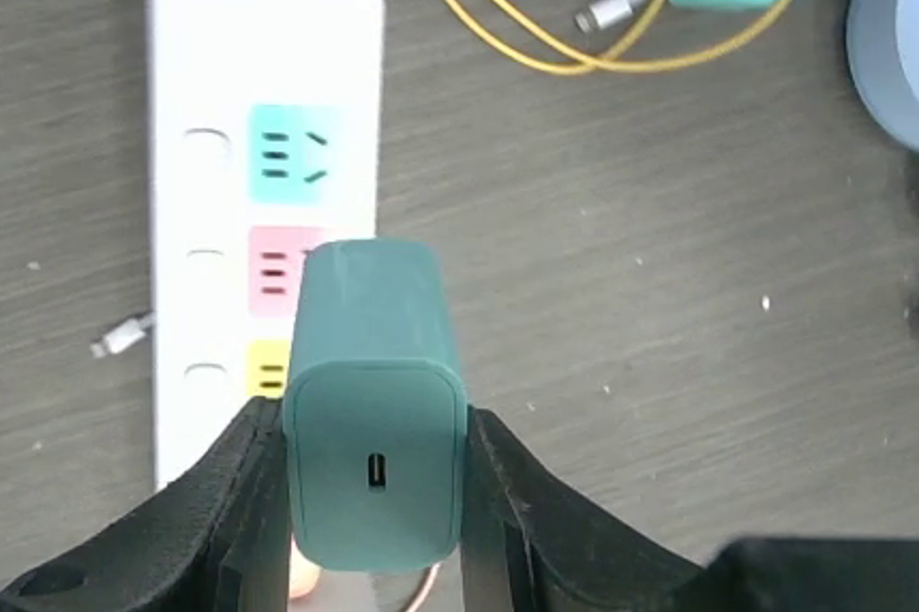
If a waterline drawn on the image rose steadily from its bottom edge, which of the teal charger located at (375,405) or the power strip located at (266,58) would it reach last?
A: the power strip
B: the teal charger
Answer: A
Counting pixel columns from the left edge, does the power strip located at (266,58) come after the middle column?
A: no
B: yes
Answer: A
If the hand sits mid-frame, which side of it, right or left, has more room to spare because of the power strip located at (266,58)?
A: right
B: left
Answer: A
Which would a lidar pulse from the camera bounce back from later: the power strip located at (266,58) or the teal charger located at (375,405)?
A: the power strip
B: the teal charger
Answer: A
